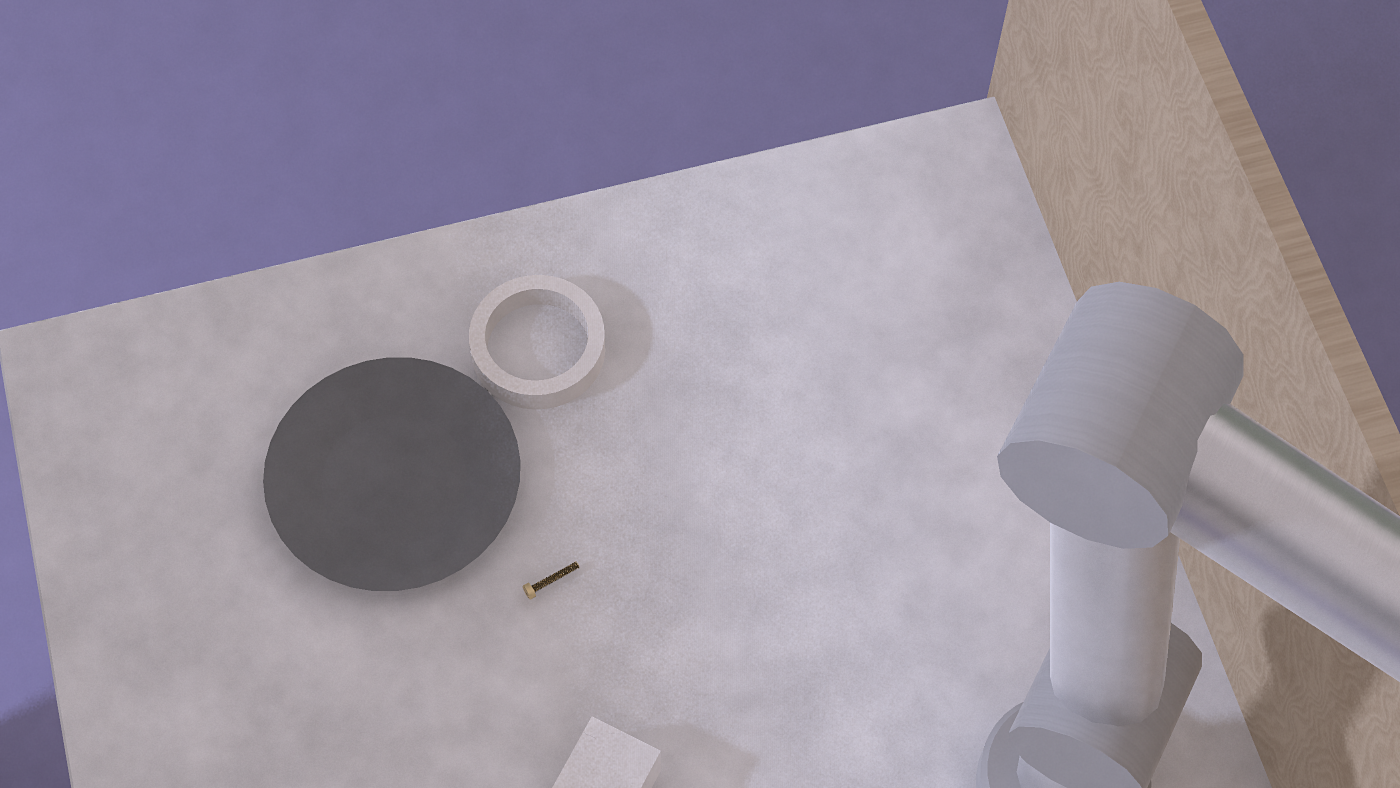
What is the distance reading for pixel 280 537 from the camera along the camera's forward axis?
162.0 centimetres

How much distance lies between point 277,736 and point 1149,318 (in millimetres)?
758

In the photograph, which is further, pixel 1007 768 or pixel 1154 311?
pixel 1007 768

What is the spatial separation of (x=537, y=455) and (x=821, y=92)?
1256 millimetres

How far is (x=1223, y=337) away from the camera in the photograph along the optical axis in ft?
3.538

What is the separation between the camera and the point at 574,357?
170.6cm

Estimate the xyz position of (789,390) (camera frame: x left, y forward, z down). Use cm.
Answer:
(-6.6, 169.6, -0.3)

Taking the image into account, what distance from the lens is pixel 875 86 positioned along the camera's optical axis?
111.39 inches

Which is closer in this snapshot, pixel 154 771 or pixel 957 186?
pixel 154 771

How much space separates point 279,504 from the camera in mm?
1634

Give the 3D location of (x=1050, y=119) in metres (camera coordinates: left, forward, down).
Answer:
(-0.258, 1.686, -0.202)

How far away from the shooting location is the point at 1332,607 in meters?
1.088

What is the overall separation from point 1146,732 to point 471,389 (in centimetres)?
57.4

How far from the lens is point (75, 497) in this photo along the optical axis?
1651mm

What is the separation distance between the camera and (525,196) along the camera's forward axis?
9.036ft

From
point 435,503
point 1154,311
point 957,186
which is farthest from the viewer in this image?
point 957,186

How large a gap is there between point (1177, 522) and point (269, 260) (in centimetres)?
179.7
